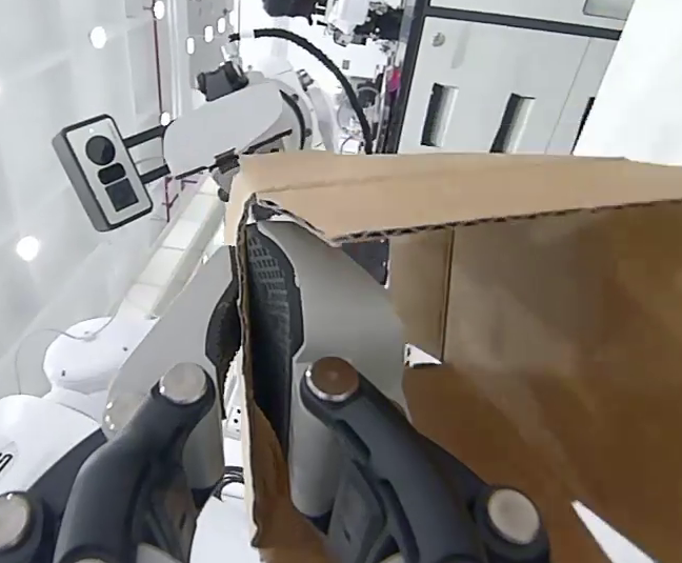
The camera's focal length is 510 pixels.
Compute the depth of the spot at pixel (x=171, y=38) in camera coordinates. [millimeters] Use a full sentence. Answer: The spot at pixel (x=171, y=38) is at a depth of 6469 mm.
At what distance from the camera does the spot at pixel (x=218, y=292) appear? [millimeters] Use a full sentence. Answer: The spot at pixel (x=218, y=292) sits 111 mm from the camera.
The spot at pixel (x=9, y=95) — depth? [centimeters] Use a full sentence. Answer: The distance from the camera to the spot at pixel (x=9, y=95) is 481.9 cm.
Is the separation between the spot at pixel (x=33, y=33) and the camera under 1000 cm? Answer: yep
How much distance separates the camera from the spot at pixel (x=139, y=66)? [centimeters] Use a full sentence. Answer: The camera sees the spot at pixel (x=139, y=66) at a depth of 648.2 cm.
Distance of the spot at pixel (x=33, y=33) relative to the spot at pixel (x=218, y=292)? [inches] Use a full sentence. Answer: The spot at pixel (x=218, y=292) and the spot at pixel (x=33, y=33) sit about 253.6 in from each other.
